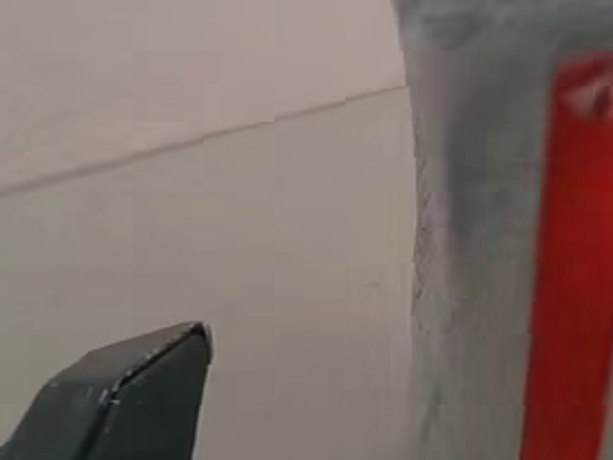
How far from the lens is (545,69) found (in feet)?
0.241

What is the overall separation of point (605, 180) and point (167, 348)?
46 millimetres

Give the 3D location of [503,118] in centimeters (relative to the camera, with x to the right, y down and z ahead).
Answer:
(1.8, -1.0, 7.8)

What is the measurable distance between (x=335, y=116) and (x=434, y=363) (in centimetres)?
16.2

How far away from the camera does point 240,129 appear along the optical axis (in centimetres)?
25.8

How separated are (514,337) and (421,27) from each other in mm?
35

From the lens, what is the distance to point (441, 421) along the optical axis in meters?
0.107

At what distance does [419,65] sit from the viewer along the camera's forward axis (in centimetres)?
8.2

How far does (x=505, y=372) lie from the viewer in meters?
0.095

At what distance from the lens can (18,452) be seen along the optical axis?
7.0cm

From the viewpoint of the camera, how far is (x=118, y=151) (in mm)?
255

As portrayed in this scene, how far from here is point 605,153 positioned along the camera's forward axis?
76 mm

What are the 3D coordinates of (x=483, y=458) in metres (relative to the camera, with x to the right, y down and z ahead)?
(0.022, 0.028, 0.104)

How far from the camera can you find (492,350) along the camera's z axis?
0.310ft

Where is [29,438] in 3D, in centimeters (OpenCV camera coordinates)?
(-2.2, 1.7, 7.1)
